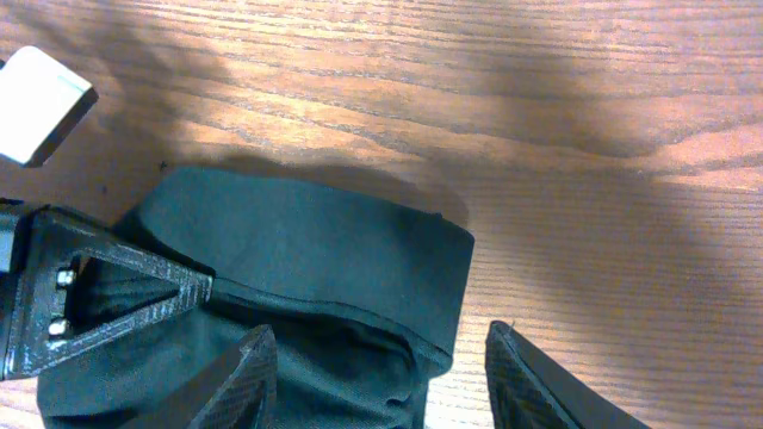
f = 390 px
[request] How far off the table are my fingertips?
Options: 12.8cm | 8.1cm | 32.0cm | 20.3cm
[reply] 12.8cm
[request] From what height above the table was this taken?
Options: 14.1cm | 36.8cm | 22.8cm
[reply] 22.8cm
